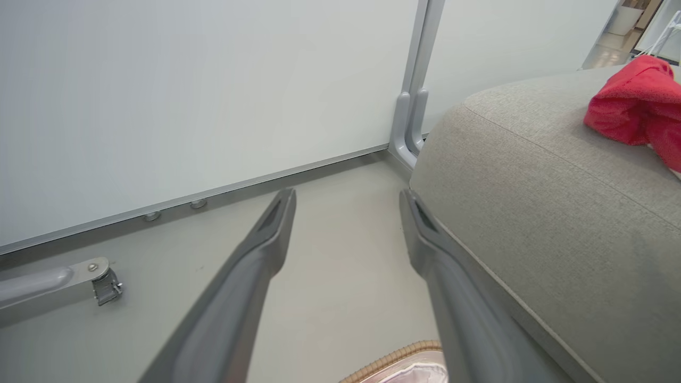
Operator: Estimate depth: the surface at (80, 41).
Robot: Relative to the camera, the surface at (80, 41) sits at a depth of 34.0 centimeters.
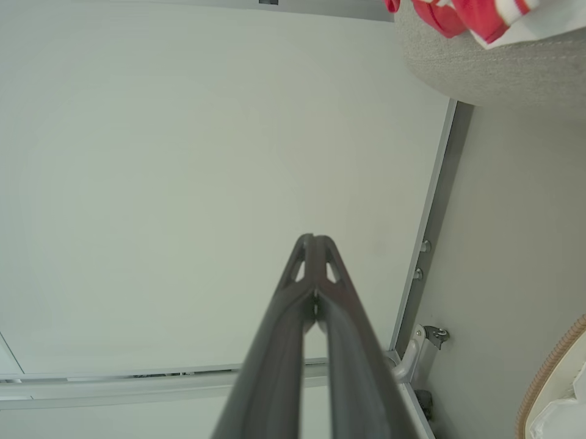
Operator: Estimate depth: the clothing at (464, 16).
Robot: Relative to the camera, the clothing at (464, 16) sits at a depth of 15.0 centimeters.
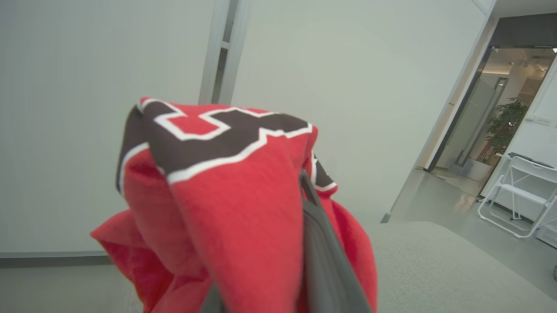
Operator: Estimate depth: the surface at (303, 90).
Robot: Relative to the camera, the surface at (303, 90) sits at a depth of 68.5 centimeters.
